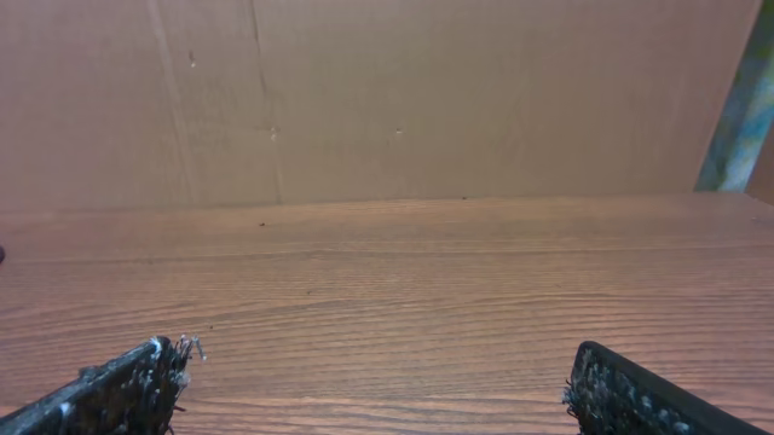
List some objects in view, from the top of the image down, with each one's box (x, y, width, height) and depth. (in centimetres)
brown cardboard panel: [255, 0, 503, 202], 57.8 cm
brown cardboard panel: [0, 0, 189, 210], 59.5 cm
brown cardboard panel: [151, 0, 127, 204], 58.7 cm
brown cardboard panel: [746, 128, 28, 77], 59.4 cm

